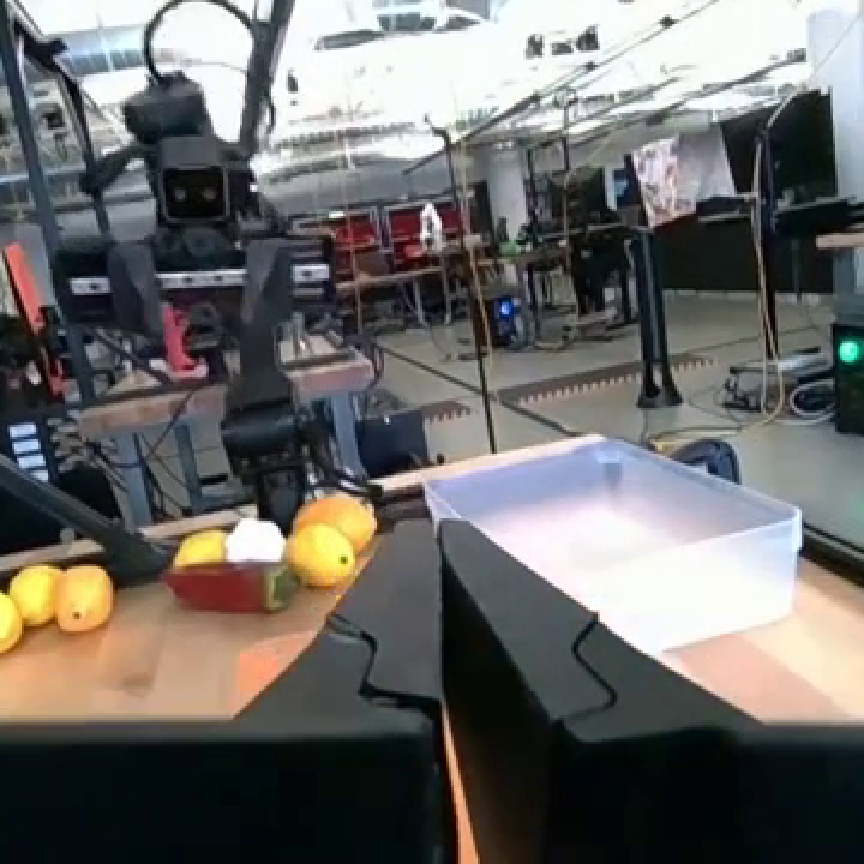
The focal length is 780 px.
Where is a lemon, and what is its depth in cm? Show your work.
Location: (320, 553)
Endpoints: (298, 577), (342, 533)
Apparent size = sqrt((342 - 298)^2 + (577 - 533)^2) = 62 px
Real size: about 5.4 cm
Distance = focal length * real size / apparent size = 780 * 5.4 / 62 = 67.9 cm
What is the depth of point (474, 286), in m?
5.093
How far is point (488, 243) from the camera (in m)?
5.135
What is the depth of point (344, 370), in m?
1.827
